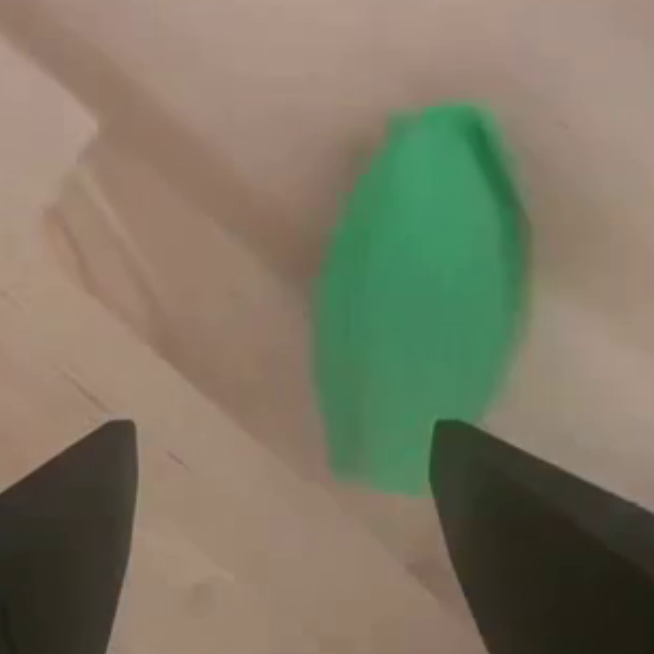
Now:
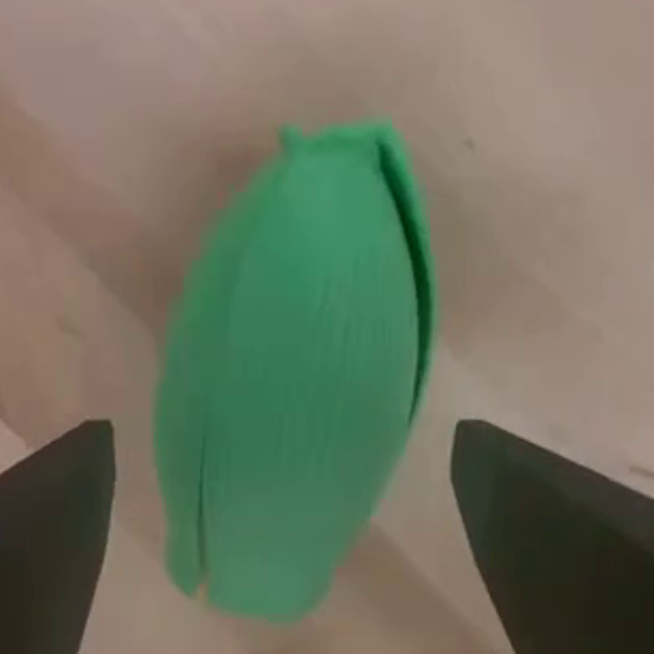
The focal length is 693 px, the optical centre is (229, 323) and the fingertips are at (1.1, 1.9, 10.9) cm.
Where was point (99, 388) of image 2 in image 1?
[260, 343]
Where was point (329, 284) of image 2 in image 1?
[434, 229]
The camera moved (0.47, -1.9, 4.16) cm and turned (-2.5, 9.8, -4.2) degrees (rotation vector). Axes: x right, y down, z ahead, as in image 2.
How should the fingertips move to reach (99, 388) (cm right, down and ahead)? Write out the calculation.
Same point in image 1: (260, 343)
Lens distortion: small
Corrected for the turn = (260, 343) rotated by (2.5, -9.8, 4.2) degrees = (141, 311)
Disparity in y = 311 - 388 = -77 px
Pixels from centre = 311 - 323 = -12 px
Depth = (focal length * move down - pixels from centre * move ahead) / disparity = (693 * (-1.9) - (-12) * 4.16) / (-77) = (-1316.7 - (-49.92)) / (-77) = -1266.78 / (-77) = 16.5 cm
Right of the camera = (x - centre x) * depth / focal length = (99 - 229) * 16.5 / 693 = -3.1 cm
Down from the camera = (y - centre y) * depth / focal length = (388 - 323) * 16.5 / 693 = 1.5 cm
From the fingertips = (right, down, depth) - fingertips = (-3.1, 1.5, 16.5) - (1.1, 1.9, 10.9) = (-4.2, -0.4, 5.6) cm
Between the fingers? no
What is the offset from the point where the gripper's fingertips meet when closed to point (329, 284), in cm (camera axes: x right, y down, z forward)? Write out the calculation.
Same point in image 1: (434, 229)
Lens distortion: small
Corrected for the turn = (434, 229) rotated by (2.5, -9.8, 4.2) degrees = (318, 212)
Disparity in y = 212 - 284 = -72 px
Pixels from centre = 212 - 323 = -111 px
Depth = (focal length * move down - pixels from centre * move ahead) / disparity = (693 * (-1.9) - (-111) * 4.16) / (-72) = (-1316.7 - (-461.76)) / (-72) = -854.94 / (-72) = 11.9 cm
Right of the camera = (x - centre x) * depth / focal length = (329 - 229) * 11.9 / 693 = 1.7 cm
Down from the camera = (y - centre y) * depth / focal length = (284 - 323) * 11.9 / 693 = -0.7 cm
From the fingertips = (right, down, depth) - fingertips = (1.7, -0.7, 11.9) - (1.1, 1.9, 10.9) = (0.6, -2.6, 1.0) cm
Between the fingers? no
